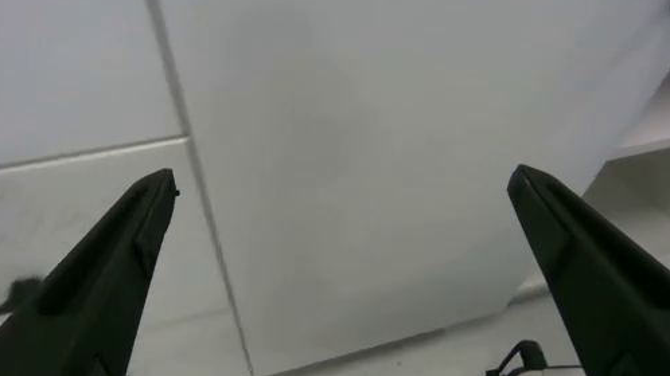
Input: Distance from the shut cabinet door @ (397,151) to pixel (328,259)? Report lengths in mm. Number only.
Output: 138
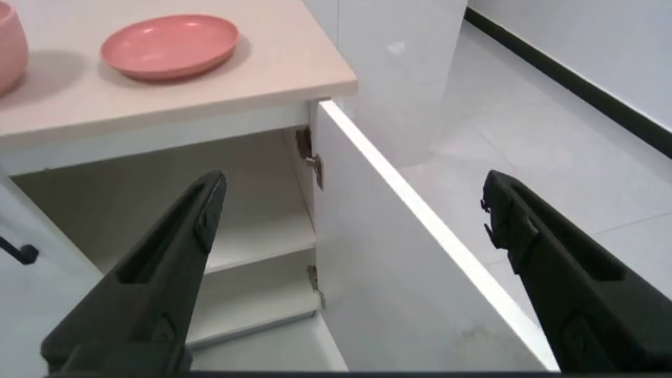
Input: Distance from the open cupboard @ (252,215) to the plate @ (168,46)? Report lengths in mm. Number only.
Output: 356
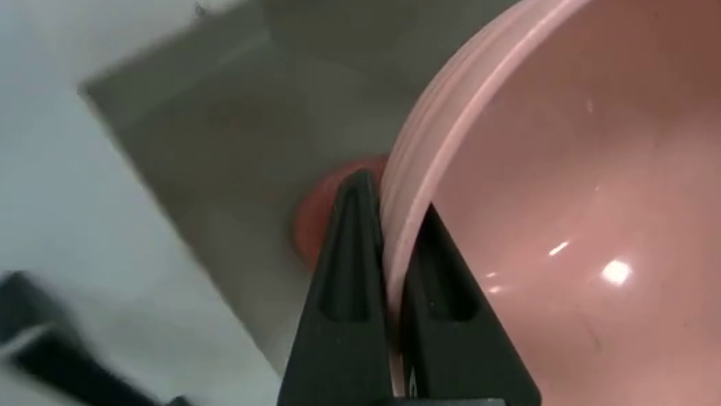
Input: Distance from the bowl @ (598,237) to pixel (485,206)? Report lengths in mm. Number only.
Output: 46
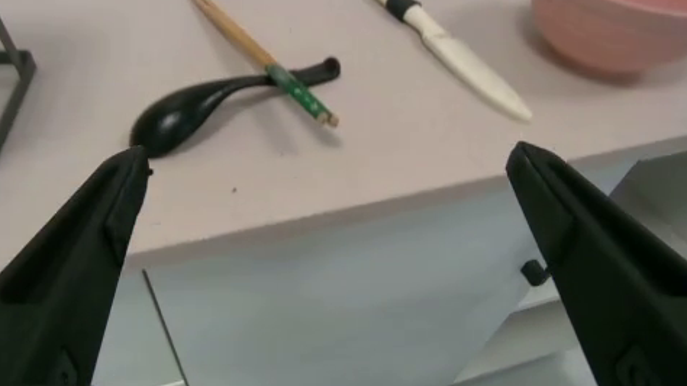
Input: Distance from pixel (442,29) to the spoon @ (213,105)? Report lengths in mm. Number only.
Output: 215
